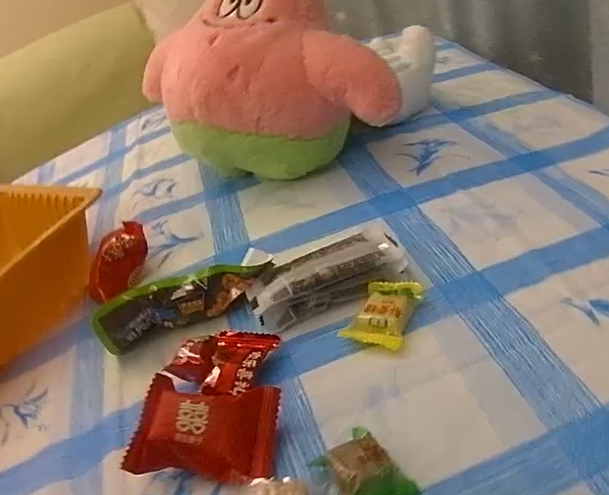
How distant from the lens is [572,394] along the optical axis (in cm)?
22.4

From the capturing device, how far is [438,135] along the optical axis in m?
0.48

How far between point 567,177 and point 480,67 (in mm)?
287

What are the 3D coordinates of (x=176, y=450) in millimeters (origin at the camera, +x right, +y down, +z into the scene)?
(-58, 85, 238)

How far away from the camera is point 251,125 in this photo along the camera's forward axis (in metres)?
0.42

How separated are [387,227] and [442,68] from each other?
34.5 centimetres

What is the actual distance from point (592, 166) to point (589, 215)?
7.0 cm

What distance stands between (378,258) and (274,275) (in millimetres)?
59

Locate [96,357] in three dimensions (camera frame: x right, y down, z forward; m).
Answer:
(-0.135, 0.064, 0.352)

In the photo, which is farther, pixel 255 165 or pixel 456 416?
pixel 255 165

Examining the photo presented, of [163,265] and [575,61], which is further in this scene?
[575,61]

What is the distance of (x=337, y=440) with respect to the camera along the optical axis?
24.1 centimetres

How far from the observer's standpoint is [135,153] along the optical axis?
25.67 inches

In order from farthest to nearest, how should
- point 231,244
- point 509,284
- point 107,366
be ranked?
point 231,244 → point 107,366 → point 509,284

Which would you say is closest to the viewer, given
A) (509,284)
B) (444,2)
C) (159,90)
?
(509,284)

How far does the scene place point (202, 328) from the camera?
0.34 meters

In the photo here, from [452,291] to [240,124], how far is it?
0.678 feet

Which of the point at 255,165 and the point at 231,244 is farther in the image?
the point at 255,165

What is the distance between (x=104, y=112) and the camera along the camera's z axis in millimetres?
1472

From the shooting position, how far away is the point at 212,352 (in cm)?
29.3

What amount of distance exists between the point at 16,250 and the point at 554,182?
48.7 centimetres

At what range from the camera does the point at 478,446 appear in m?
0.22

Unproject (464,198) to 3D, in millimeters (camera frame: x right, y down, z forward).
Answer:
(106, -35, 381)
